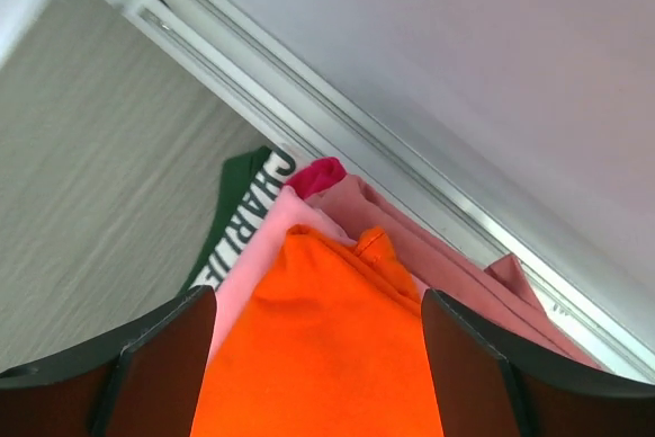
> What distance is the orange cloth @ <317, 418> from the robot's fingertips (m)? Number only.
0.087
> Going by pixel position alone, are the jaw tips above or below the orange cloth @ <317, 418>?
above
